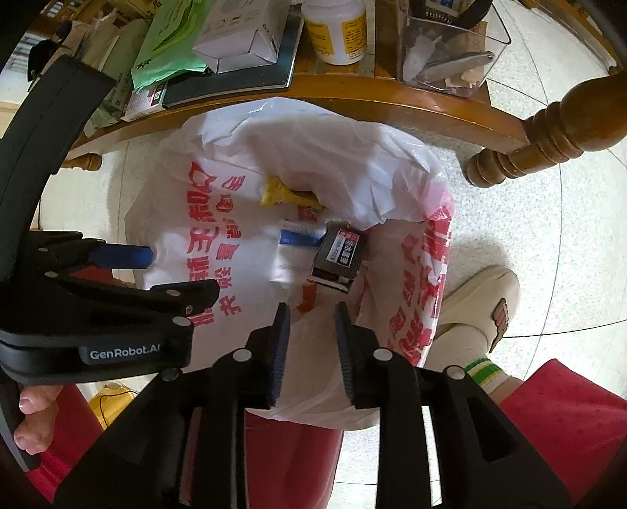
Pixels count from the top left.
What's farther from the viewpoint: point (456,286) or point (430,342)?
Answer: Point (456,286).
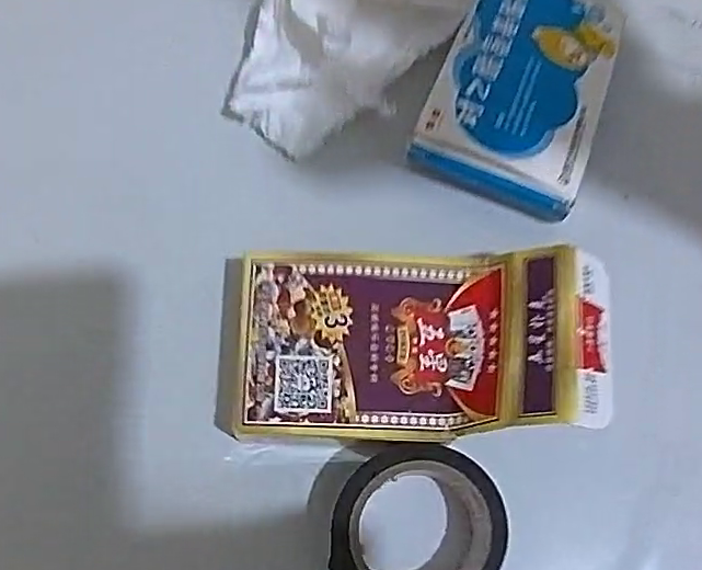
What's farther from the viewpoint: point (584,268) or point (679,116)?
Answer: Point (679,116).
